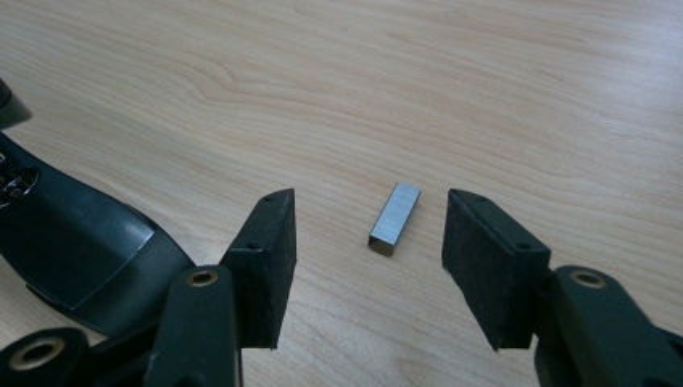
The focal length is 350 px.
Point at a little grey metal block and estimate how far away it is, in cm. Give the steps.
Location: (385, 234)
Opposite edges: (382, 213), (405, 224)
Span in the image = √((405 − 382)² + (224 − 213)²) = 25 px
Actual span ≈ 1.2 cm
Depth = focal length × actual span / span in the image = 350 × 1.2 / 25 = 16.8 cm
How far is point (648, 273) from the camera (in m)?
0.154
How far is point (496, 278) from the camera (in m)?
0.074
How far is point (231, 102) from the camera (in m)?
0.233
